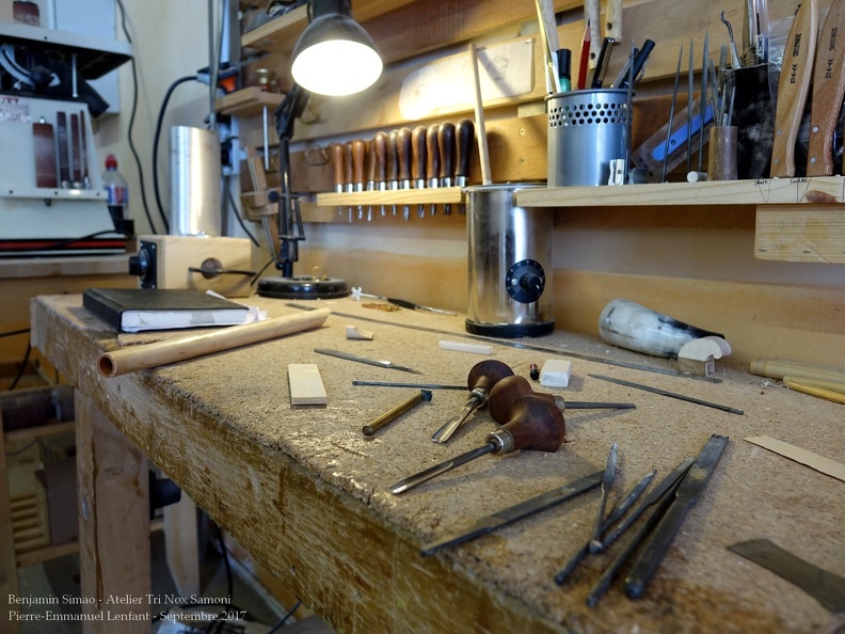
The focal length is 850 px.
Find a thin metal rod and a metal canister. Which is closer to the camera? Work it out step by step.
Thin metal rod: at (670, 394), depth ≈ 76.0 cm
Metal canister: at (508, 264), depth ≈ 96.4 cm
Comparison: 76.0 < 96.4
Closer to the camera: thin metal rod
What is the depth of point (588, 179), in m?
0.879
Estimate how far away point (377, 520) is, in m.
0.559
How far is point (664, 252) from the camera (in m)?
0.953
